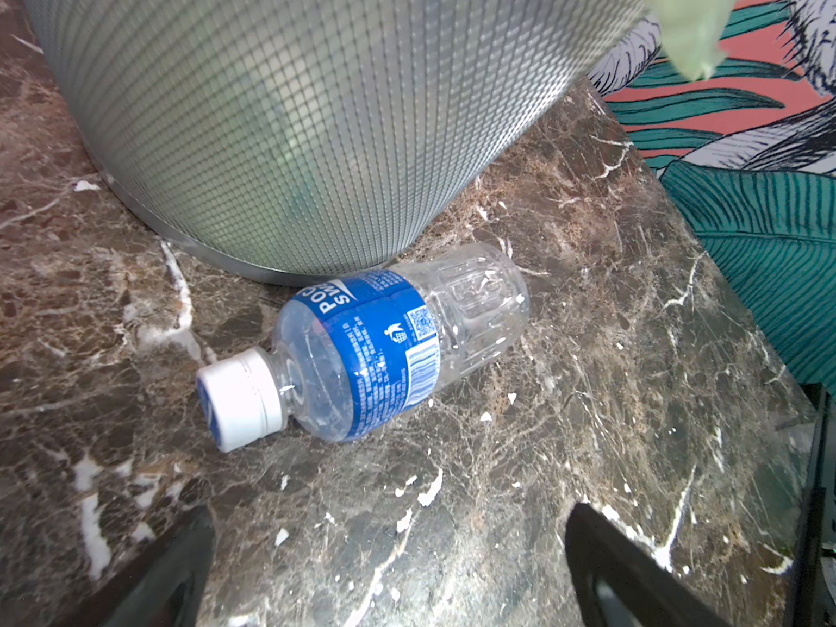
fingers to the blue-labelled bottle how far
6.2 cm.
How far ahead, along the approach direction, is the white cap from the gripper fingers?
4.2 cm.
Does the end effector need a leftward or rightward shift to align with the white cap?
Left.
